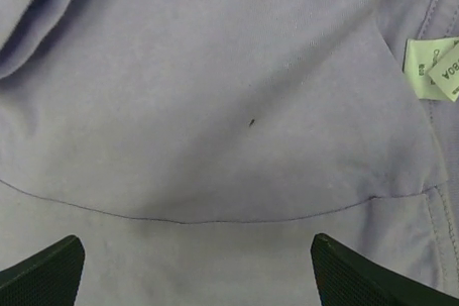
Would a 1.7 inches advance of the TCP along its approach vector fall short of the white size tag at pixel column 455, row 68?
yep
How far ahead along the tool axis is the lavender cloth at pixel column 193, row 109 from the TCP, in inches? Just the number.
2.5
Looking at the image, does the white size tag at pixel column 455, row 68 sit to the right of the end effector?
yep
